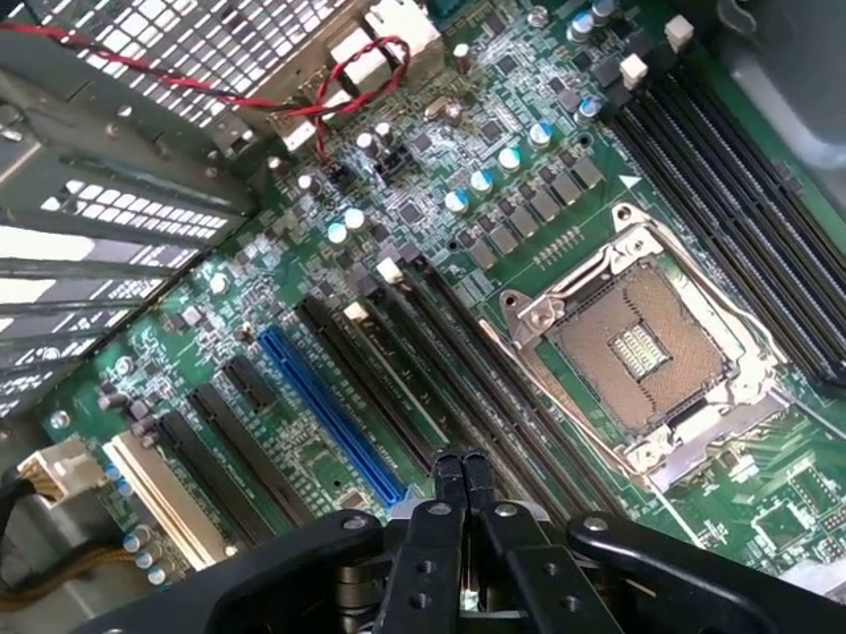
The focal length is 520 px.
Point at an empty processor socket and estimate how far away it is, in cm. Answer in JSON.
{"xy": [641, 344], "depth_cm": 20.7}
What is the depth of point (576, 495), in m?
0.210
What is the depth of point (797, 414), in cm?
20.3
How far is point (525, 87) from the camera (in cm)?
20.6
